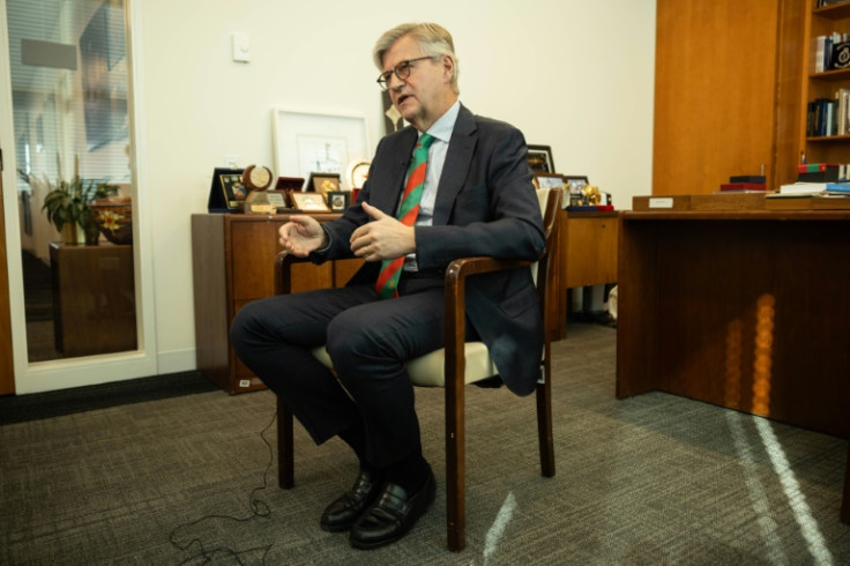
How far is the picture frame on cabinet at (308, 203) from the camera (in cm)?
305.9
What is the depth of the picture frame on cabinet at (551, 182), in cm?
405.1
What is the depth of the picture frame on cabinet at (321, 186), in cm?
324.2
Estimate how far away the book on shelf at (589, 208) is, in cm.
397.3
